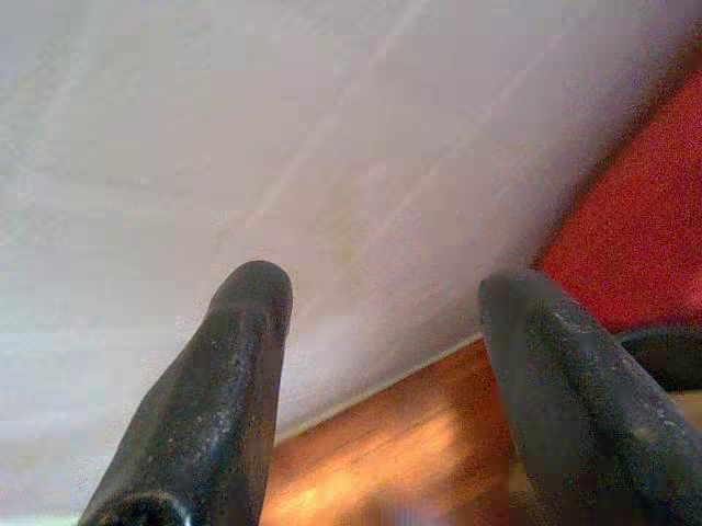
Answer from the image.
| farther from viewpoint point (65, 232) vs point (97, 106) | Point (65, 232). |
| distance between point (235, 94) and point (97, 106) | 45mm. |
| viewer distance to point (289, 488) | 626mm. |
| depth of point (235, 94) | 160mm. |
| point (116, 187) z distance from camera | 170mm. |
